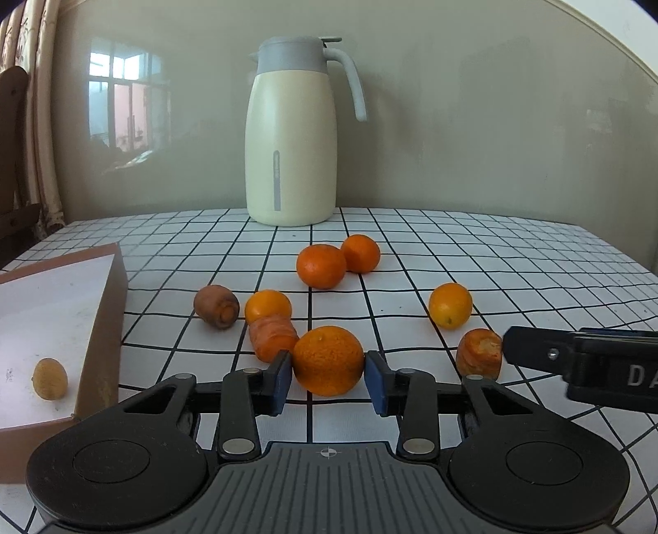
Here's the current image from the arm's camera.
(1) Would you say the box near 105,329 is behind the table near 514,255, depth-wise, from the camera's view?
Solution: No
(2) Find which of the spot at 196,372 and the spot at 510,295 lies farther from the camera.
Solution: I think the spot at 510,295.
(3) Compute the norm of the vector from the box near 105,329 to the table near 514,255.
Solution: That's roughly 17.3 inches.
(4) closer to camera: the spot at 321,380 or the spot at 557,174?
Solution: The nearer one is the spot at 321,380.
(5) Which lies at the greater depth: the spot at 439,335 or the spot at 190,402?
Solution: The spot at 439,335 is further.
(6) the depth at the spot at 444,143?
Solution: Roughly 19.2 inches from the viewpoint.
